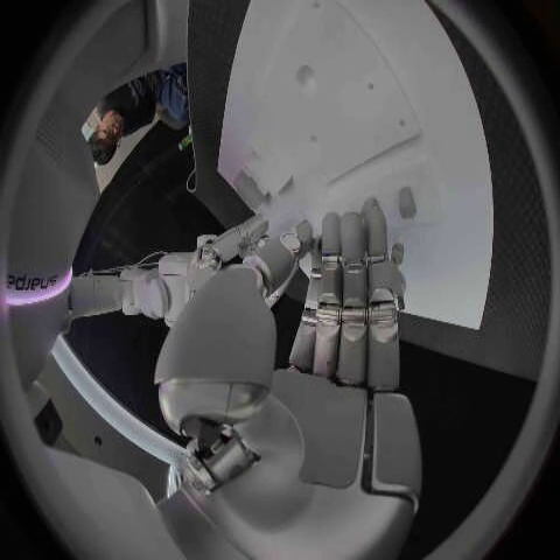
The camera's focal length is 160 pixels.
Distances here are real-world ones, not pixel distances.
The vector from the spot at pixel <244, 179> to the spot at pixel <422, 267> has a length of 29 centimeters.
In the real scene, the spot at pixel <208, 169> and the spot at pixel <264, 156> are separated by 26 centimeters, point to point.
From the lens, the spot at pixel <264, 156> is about 20 centimeters away.
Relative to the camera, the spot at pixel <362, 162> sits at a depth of 12 centimeters.
